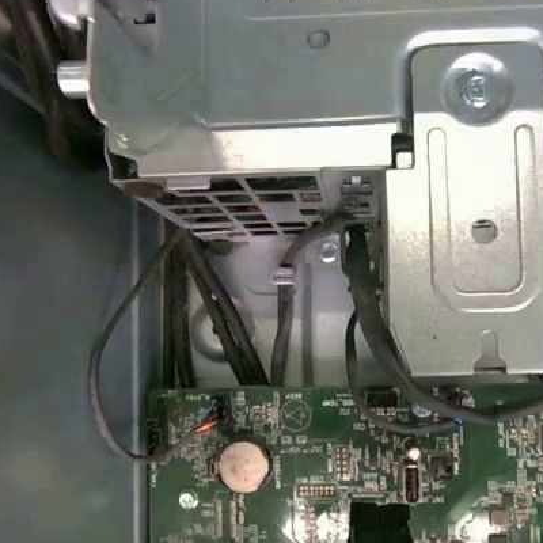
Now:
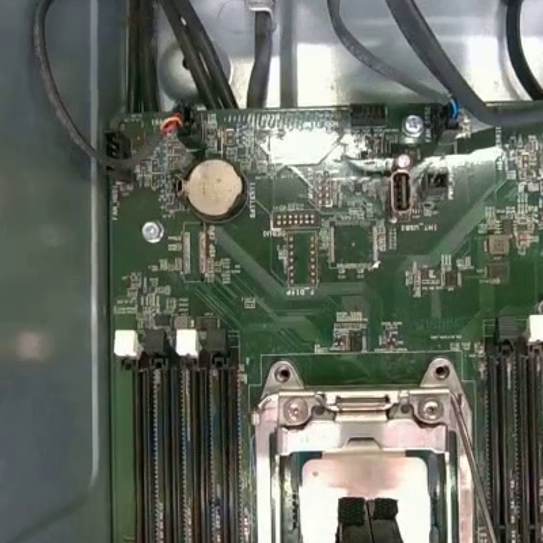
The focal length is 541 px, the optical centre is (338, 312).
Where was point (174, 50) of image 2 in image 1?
[204, 314]
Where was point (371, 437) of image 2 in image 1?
out of view
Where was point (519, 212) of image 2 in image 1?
[518, 486]
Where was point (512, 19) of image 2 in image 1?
hidden
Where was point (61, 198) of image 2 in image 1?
[110, 502]
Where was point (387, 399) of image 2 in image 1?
out of view
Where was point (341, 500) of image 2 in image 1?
out of view
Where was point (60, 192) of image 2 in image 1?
[109, 497]
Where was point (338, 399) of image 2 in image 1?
out of view
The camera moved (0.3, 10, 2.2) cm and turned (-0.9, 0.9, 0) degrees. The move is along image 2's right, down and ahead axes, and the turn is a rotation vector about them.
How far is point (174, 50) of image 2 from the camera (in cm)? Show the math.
Same point in image 1: (204, 314)
Lens distortion: small
Corrected for the turn = (204, 314) rotated by (0.9, -0.9, 0) degrees = (195, 305)
Shift in y = 305 − 50 = 255 px
Pixels from centre = 305 − 312 = -7 px
Depth = (focal length × move down − pixels from centre × move ahead) / shift = (541 × 10 − (-7) × 2.2) / 255 = (5410 − (-15.4)) / 255 = 5425.4 / 255 = 21.3 cm
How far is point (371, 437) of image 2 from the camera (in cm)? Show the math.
Same point in image 1: out of view, so can't triangulate
Estimated depth ≈ 18.3 cm
